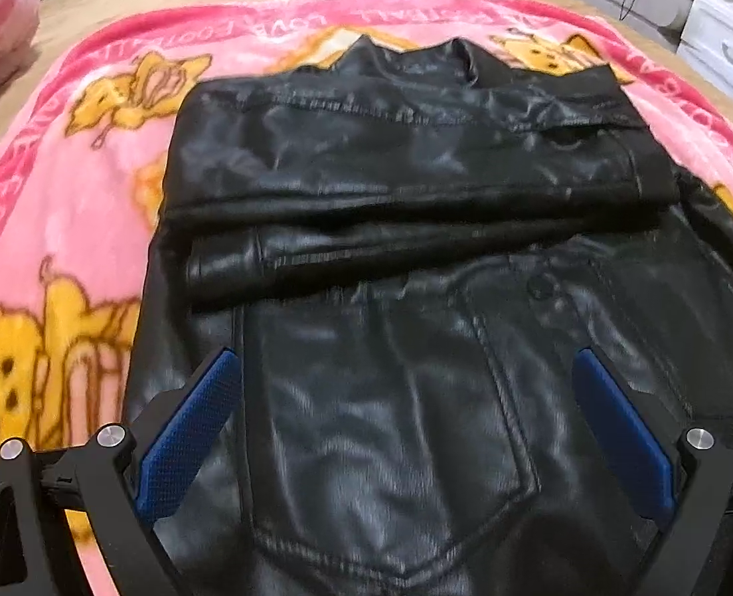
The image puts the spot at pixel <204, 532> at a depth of 141 mm.
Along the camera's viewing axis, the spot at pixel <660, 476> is 59 mm out.
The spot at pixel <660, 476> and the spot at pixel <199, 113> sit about 343 mm from each other.
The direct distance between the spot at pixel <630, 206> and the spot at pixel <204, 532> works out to 332 mm.
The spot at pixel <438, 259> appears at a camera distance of 242 mm.
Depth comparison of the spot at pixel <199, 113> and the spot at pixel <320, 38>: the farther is the spot at pixel <320, 38>.
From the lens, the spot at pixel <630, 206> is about 255 mm away.
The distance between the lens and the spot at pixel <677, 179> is 274 mm.
